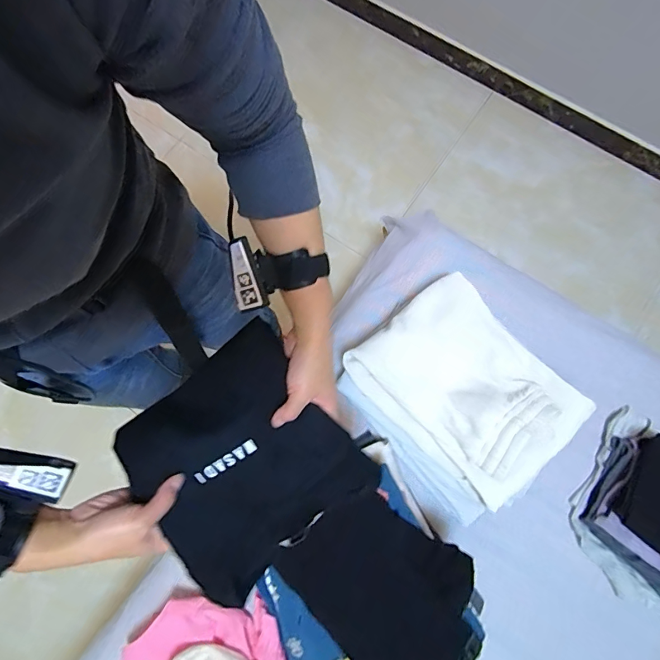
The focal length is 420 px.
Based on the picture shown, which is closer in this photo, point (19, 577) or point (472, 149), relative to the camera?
point (19, 577)

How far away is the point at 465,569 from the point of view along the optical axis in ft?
1.966

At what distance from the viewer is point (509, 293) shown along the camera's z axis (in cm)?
88.2

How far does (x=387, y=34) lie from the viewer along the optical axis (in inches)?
67.04

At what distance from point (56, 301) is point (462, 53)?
1.736 m

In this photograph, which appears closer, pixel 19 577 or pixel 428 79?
pixel 19 577

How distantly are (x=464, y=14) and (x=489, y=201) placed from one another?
70.0 cm

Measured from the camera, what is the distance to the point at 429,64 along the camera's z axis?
1.667 m

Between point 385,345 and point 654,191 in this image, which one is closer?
point 385,345

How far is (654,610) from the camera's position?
0.691m

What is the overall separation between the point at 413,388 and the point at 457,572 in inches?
10.66

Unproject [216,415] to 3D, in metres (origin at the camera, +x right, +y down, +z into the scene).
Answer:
(-0.123, 0.092, 0.458)

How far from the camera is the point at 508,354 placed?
2.370 ft

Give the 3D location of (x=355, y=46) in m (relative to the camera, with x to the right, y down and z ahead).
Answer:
(0.102, -1.145, 1.703)

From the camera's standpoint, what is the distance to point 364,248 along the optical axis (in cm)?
146.3

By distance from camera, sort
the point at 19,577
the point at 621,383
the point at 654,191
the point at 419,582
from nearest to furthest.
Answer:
1. the point at 419,582
2. the point at 621,383
3. the point at 19,577
4. the point at 654,191

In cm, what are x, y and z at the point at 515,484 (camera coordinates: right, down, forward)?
(28.7, 23.8, 65.2)

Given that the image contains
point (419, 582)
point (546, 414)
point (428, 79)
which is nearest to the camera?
point (419, 582)

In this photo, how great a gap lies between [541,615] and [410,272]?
0.653 m

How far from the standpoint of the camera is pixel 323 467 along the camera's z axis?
0.474m

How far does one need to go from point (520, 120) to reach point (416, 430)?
136.7cm

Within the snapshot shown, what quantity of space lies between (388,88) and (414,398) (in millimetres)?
1407

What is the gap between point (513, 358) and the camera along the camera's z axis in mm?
720
